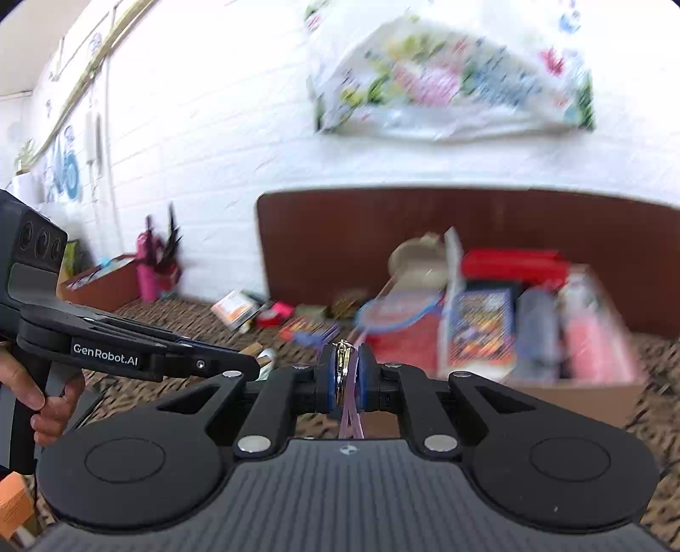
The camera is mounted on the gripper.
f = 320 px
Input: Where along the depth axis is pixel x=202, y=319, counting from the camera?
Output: Close to 658 millimetres.
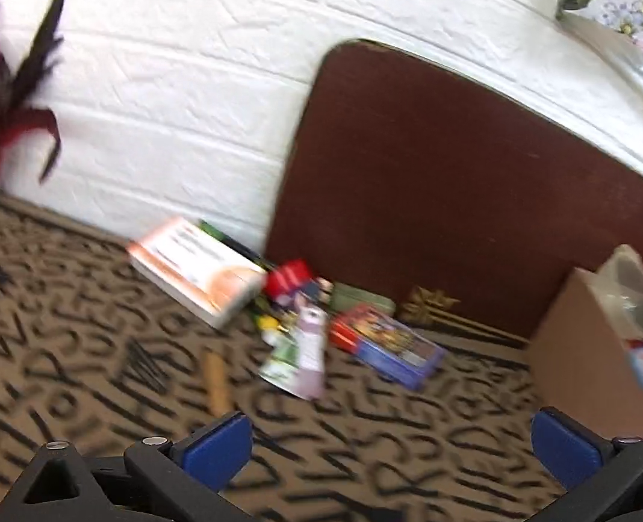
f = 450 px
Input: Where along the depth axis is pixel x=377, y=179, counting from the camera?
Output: Close to 414 millimetres.
